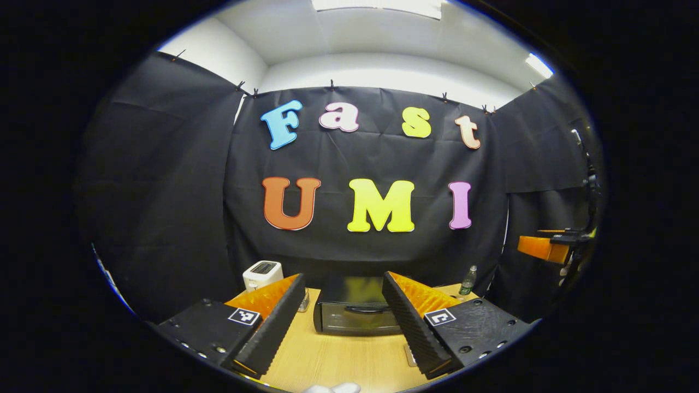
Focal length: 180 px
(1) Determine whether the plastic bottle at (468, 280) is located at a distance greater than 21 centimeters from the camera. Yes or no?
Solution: Yes
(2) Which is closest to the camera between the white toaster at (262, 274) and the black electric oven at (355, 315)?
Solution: The black electric oven
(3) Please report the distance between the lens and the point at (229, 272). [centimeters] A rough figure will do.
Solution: 72 centimeters
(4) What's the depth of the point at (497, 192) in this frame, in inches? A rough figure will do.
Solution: 28 inches
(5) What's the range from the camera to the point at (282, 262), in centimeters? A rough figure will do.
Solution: 77 centimeters
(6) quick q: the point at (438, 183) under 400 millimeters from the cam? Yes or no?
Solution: No
